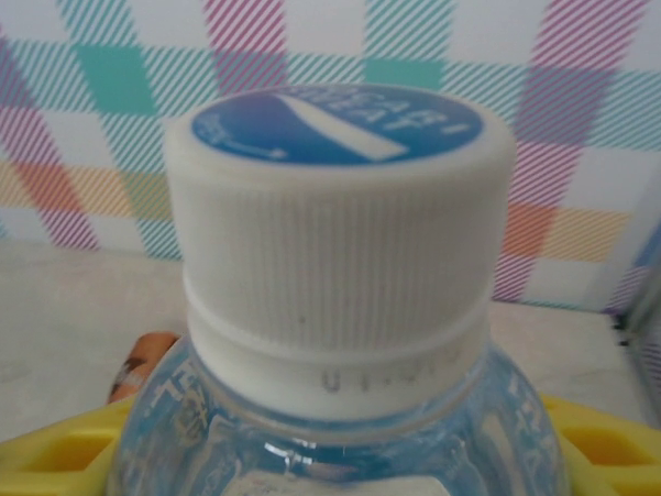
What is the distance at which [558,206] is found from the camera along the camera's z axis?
55.8cm

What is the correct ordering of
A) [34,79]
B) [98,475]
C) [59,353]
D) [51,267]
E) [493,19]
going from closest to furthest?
[98,475], [493,19], [34,79], [59,353], [51,267]

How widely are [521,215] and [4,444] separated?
0.60 m

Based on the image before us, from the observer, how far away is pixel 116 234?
2.333 ft

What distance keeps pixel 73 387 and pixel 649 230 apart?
771 millimetres

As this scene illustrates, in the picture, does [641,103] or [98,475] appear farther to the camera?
[641,103]

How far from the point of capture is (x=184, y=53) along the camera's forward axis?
0.50m

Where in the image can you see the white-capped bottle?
(338, 256)

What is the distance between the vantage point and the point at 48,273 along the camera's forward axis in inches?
27.42

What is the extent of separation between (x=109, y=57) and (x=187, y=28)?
0.11 meters

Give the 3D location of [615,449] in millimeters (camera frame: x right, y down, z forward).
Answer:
(46, 32, 69)

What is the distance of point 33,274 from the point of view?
27.32 inches

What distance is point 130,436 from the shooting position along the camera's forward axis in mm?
70

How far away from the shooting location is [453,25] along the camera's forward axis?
43.6 cm

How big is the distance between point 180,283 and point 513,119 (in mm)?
525

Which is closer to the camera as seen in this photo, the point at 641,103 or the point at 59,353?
the point at 641,103

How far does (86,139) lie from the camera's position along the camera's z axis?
0.59 m

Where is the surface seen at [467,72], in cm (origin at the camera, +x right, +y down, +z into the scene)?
(14.8, -19.0, 46.5)
